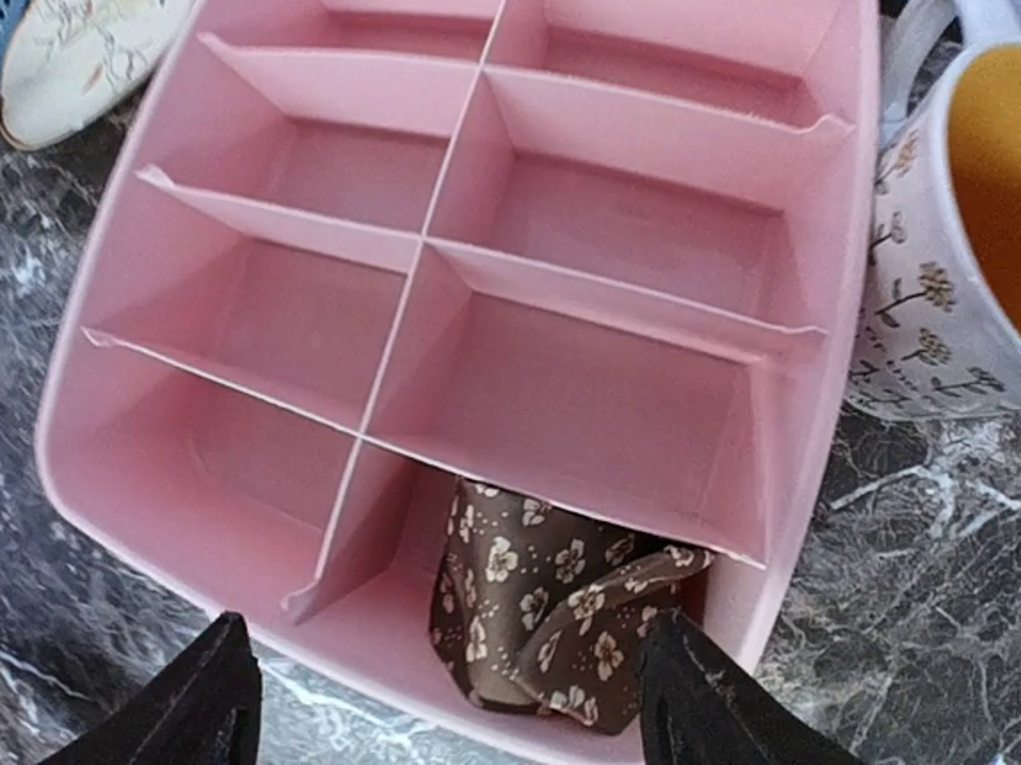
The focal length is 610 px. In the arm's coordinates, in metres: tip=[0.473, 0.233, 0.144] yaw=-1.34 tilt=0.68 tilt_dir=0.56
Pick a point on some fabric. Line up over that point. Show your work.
Fabric: pixel (532, 612)
Spot straight below the gripper: (503, 585)
Offset right in the image ≈ 0.008 m
Offset up in the image ≈ -0.007 m
Image right, in the arm's axes = (cos(yaw), sin(yaw)) = (cos(-1.34), sin(-1.34)) = (0.229, -0.973)
Image up, in the arm's axes = (-sin(yaw), cos(yaw)) = (0.973, 0.229)
Move = offset right × image right + offset up × image up = 0.008 × (0.229, -0.973) + (-0.007) × (0.973, 0.229) = (-0.005, -0.009) m
New position = tip + move = (0.473, 0.233) + (-0.005, -0.009) = (0.468, 0.224) m
Length of the move = √((-0.005)² + (-0.009)²) = 0.010 m
Already lined up (within 0.02 m)? 0.010 < 0.02, so yes
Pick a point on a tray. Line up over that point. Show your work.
Tray: pixel (486, 196)
Spot straight below the gripper: (503, 585)
Offset right in the image ≈ -0.012 m
Offset up in the image ≈ 0.124 m
Image right, in the arm's axes = (cos(yaw), sin(yaw)) = (cos(-1.34), sin(-1.34)) = (0.229, -0.973)
Image up, in the arm's axes = (-sin(yaw), cos(yaw)) = (0.973, 0.229)
Move = offset right × image right + offset up × image up = -0.012 × (0.229, -0.973) + 0.124 × (0.973, 0.229) = (0.118, 0.040) m
New position = tip + move = (0.473, 0.233) + (0.118, 0.040) = (0.591, 0.273) m
Length of the move = √(0.118² + 0.040²) = 0.125 m
Already lined up (within 0.02 m)? 0.125 ≥ 0.02, so no
